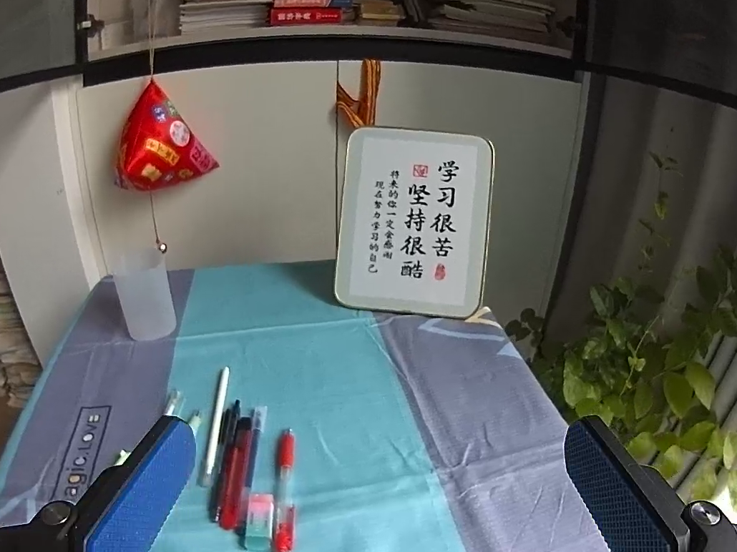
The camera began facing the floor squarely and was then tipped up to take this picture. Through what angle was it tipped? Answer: 61 degrees
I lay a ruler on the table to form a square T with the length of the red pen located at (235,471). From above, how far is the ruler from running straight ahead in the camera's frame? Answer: 87 degrees
